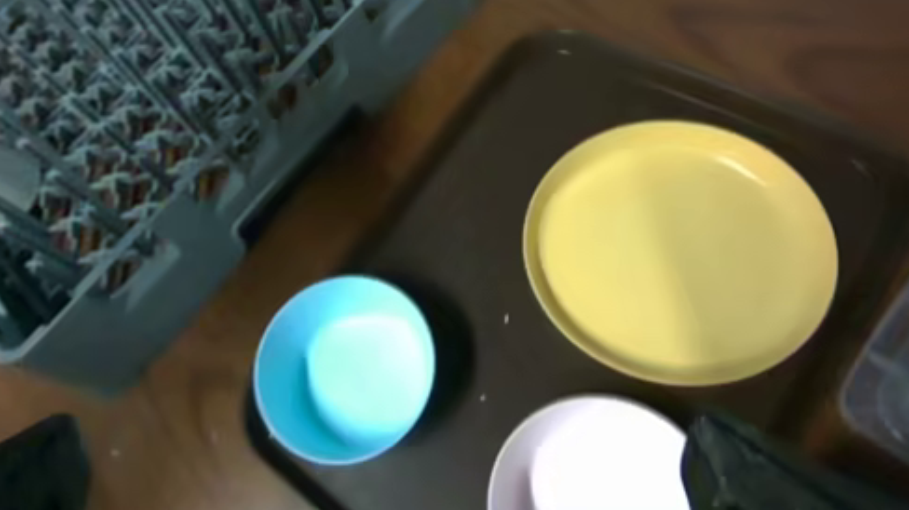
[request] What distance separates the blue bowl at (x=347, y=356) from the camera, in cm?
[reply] 42.9
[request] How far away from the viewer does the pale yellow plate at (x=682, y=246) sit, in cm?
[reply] 40.3
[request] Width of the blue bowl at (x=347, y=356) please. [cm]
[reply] 12.0
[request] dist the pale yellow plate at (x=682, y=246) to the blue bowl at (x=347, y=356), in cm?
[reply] 24.0
